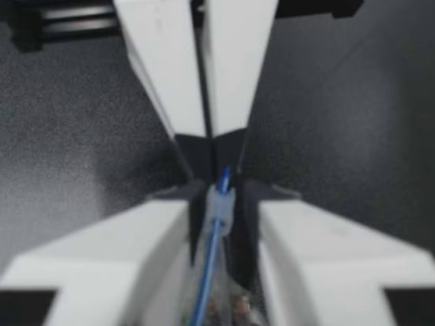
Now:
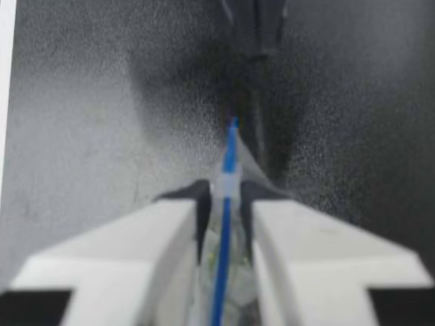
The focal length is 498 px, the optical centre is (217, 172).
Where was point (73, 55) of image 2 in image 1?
[35, 148]
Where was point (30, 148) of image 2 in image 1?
out of view
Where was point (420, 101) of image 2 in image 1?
[389, 193]
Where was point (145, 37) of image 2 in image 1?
[110, 130]
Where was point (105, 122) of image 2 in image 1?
[64, 216]
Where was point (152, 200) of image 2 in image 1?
hidden
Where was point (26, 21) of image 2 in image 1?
out of view
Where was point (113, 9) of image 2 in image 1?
[79, 104]
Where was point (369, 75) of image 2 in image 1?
[336, 167]
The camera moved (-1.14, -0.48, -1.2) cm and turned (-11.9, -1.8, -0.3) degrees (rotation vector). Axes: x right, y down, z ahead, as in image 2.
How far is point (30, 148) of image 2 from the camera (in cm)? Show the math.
In image 1: out of view, so can't triangulate
Depth by eye: about 29.8 cm
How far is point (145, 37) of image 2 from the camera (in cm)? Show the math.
In image 1: (110, 130)
Lens distortion: small
Corrected for the turn = (110, 130) rotated by (11.9, 1.8, 0.3) degrees = (123, 22)
Disparity in x = 123 - 145 = -22 px
Pixels from centre = 123 - 217 = -94 px
Depth = (focal length * move right - pixels from centre * move ahead) / disparity = (498 * (-1.14) - (-94) * (-1.2)) / (-22) = (-567.72 - 112.8) / (-22) = -680.52 / (-22) = 30.9 cm
